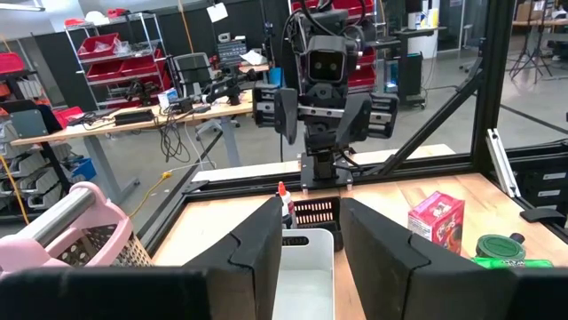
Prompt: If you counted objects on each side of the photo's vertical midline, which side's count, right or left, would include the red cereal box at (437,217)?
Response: right

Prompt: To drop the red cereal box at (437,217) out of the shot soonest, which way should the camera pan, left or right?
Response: left

